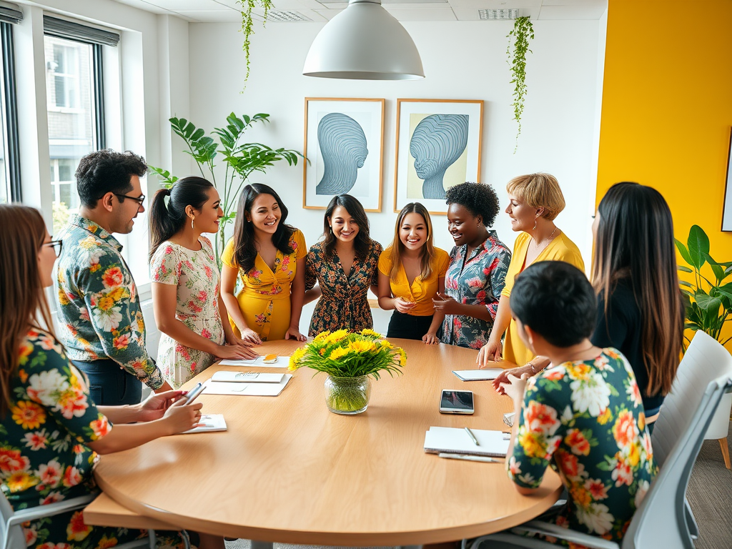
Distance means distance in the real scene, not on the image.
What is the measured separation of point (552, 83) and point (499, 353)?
2739mm

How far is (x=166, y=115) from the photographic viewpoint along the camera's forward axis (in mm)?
5090

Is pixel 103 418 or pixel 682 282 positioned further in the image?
pixel 682 282

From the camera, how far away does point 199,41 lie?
17.3ft

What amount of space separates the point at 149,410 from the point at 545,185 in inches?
69.7

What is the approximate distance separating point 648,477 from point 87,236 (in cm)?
186

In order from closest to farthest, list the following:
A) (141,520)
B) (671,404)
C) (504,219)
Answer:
(141,520) → (671,404) → (504,219)

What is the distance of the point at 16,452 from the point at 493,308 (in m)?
2.13

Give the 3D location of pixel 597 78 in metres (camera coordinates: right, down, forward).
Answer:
(1.69, -1.43, 4.62)

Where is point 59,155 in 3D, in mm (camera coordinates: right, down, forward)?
(-2102, -817, 4344)

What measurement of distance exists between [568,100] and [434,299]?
2367mm

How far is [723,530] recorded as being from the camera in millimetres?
2885

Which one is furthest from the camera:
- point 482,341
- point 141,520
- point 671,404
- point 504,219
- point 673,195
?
point 504,219

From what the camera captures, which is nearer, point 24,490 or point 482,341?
point 24,490

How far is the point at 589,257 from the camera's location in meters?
4.66

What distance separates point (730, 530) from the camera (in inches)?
114

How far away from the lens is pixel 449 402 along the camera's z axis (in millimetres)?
2182

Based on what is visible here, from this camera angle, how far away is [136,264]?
513cm

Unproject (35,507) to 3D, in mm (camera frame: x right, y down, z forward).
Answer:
(-807, 569, 1544)

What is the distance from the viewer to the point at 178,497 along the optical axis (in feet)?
4.94

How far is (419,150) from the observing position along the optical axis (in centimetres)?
503

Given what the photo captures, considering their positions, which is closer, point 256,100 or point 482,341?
point 482,341

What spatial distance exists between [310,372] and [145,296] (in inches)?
109
